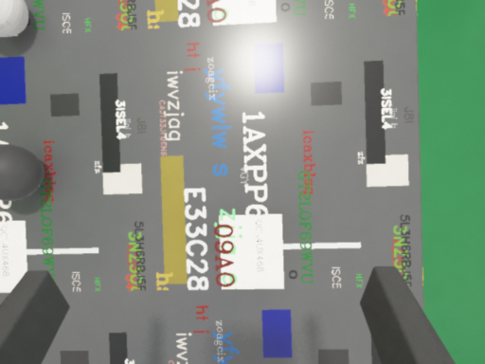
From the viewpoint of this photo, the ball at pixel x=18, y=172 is 211 mm away.
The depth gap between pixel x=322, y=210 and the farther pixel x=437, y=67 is 835 mm.
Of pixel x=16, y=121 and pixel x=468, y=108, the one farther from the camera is pixel x=468, y=108.
